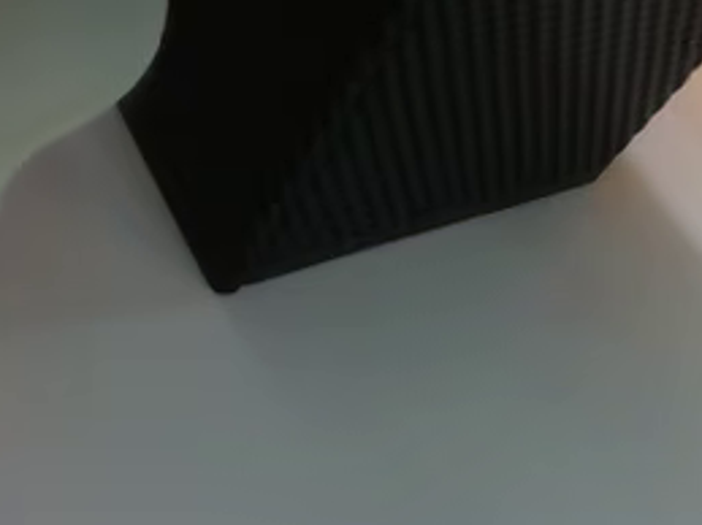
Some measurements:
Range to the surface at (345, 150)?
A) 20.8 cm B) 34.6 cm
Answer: A)
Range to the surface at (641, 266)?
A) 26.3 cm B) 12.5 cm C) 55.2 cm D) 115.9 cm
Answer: A)
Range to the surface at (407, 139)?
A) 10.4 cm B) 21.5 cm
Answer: B)
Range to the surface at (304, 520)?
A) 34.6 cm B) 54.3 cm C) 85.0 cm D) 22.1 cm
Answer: D)
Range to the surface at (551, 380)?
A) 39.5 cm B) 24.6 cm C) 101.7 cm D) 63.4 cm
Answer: B)
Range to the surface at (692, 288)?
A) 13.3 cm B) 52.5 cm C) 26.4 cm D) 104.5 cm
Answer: C)
